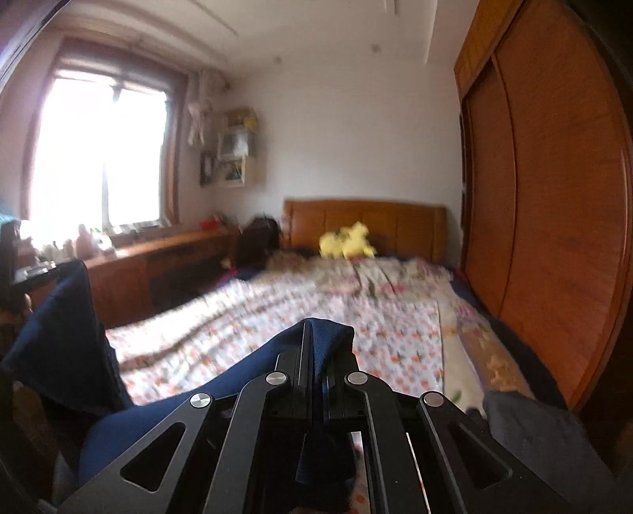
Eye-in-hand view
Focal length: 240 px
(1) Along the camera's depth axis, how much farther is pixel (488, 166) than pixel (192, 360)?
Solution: Just about 1.4 feet.
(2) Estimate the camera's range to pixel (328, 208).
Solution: Its depth is about 7.0 feet.
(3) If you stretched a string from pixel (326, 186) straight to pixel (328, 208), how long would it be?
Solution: My estimate is 0.7 feet.
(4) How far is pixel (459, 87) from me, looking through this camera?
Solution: 4.8 feet, roughly.
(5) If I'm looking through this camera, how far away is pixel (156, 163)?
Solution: I'd say 5.8 feet.
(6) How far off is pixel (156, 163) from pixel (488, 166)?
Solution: The distance is about 8.7 feet.
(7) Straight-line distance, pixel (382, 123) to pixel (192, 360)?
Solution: Somewhere around 7.4 feet.
